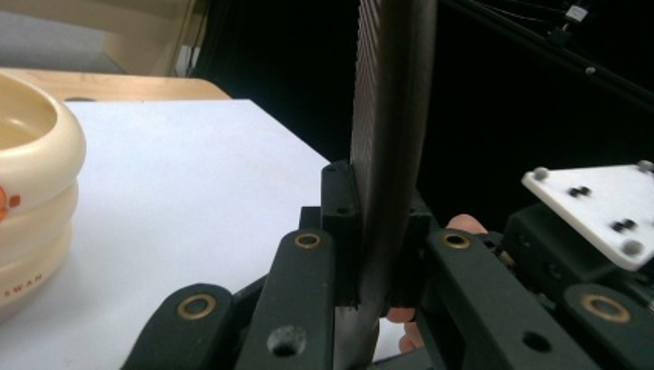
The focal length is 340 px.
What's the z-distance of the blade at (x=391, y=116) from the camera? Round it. I'd estimate 6 centimeters.
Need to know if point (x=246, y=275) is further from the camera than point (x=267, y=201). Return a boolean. False
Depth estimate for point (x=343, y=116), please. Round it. Estimated at 122 centimeters.
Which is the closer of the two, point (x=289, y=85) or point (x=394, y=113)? Point (x=394, y=113) is the nearer one.
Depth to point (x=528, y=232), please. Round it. 16 centimeters or so.
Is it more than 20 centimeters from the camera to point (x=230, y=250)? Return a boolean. True
